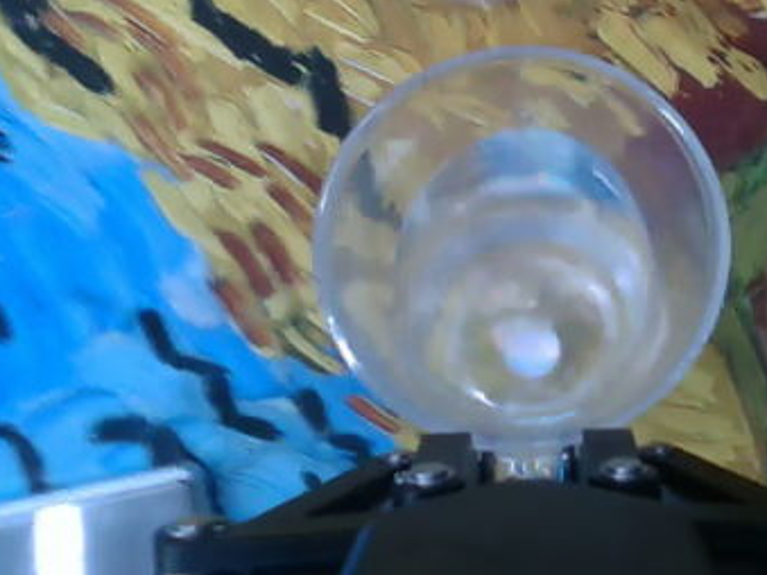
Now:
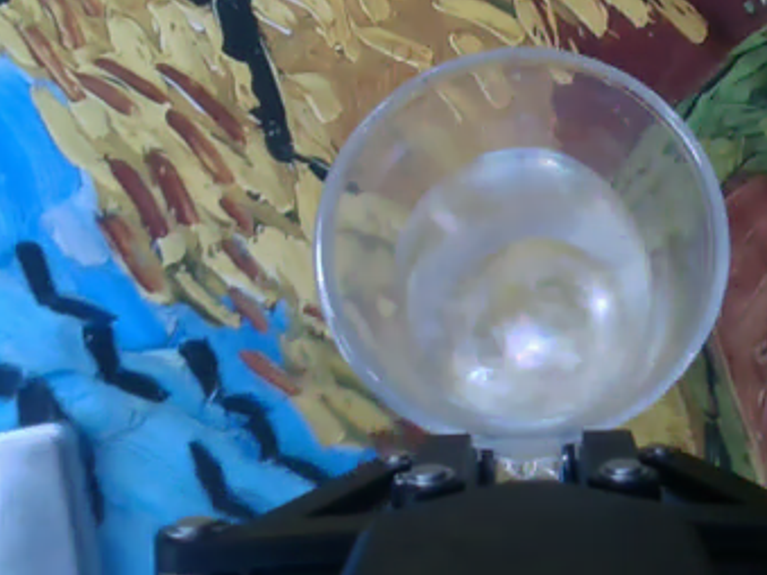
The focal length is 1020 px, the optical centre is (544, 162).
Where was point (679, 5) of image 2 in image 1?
[746, 63]
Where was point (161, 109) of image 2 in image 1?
[262, 183]
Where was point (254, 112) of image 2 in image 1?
[346, 179]
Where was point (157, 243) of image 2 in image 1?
[264, 303]
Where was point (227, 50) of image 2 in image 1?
[319, 125]
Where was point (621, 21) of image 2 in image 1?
[690, 82]
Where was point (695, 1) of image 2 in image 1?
[762, 57]
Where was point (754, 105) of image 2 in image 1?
out of view
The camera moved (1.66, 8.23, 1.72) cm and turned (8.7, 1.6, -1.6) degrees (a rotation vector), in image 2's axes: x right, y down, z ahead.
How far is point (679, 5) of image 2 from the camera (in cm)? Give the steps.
Same point in image 1: (746, 63)
Lens distortion: small
Without the rotation = (746, 63) rotated by (-8.7, -1.6, 1.6) degrees = (716, 224)
Parallax in y = 224 − 5 = 219 px
Pixels from centre = 224 − 162 = 62 px
Depth = (focal length × move down − pixels from centre × move ahead) / parallax = (1020 × 8.23 − 62 × 1.72) / 219 = (8394.6 − 106.64) / 219 = 8287.96 / 219 = 37.8 cm
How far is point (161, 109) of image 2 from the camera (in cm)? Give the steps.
Same point in image 1: (262, 183)
Lens distortion: small
Without the rotation = (262, 183) rotated by (-8.7, -1.6, 1.6) degrees = (224, 332)
Parallax in y = 332 − 109 = 223 px
Pixels from centre = 332 − 162 = 170 px
Depth = (focal length × move down − pixels from centre × move ahead) / parallax = (1020 × 8.23 − 170 × 1.72) / 223 = (8394.6 − 292.4) / 223 = 8102.2 / 223 = 36.3 cm
